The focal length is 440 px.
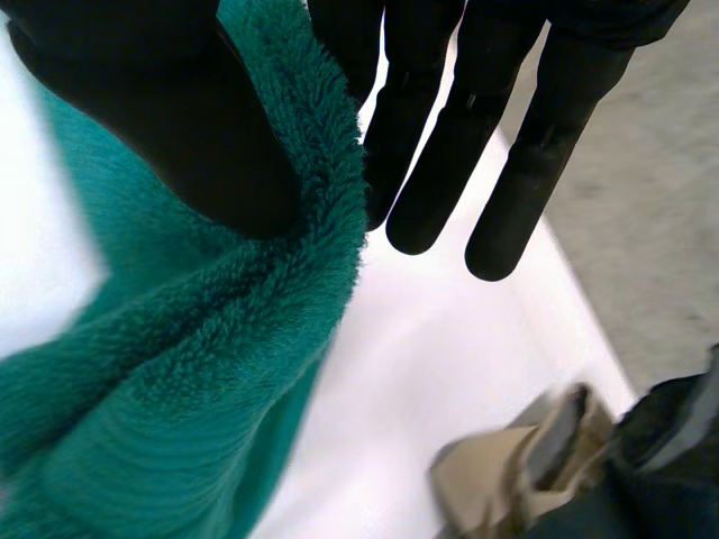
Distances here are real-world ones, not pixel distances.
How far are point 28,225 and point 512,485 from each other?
1.031ft

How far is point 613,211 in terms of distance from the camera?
0.585m

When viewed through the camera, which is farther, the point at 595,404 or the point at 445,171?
the point at 595,404

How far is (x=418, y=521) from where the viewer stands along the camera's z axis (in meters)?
0.295

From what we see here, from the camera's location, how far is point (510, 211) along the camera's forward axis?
0.436 ft

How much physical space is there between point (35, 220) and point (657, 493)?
34.8cm

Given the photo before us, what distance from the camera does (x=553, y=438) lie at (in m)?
0.320

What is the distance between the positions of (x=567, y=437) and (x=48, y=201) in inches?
14.70

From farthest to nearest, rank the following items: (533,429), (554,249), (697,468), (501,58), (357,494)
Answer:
1. (554,249)
2. (533,429)
3. (357,494)
4. (697,468)
5. (501,58)

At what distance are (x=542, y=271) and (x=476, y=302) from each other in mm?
176

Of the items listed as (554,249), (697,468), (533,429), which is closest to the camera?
(697,468)

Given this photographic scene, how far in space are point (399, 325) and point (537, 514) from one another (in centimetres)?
16.2

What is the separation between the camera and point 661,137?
0.535 meters

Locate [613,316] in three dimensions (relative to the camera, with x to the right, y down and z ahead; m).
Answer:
(0.356, 0.069, 0.605)

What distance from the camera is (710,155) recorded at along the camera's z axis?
506 mm

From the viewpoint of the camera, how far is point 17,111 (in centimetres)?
24.2

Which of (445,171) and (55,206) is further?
(55,206)

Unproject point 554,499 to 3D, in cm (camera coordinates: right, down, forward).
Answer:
(10.7, 12.6, 23.6)

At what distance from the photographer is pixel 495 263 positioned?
135 mm

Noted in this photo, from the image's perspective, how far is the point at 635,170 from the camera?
0.560 m

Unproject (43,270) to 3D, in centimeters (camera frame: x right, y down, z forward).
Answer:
(-15.7, 0.2, 22.0)

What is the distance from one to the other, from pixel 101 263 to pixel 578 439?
1.123 feet

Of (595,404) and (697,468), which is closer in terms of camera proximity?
(697,468)
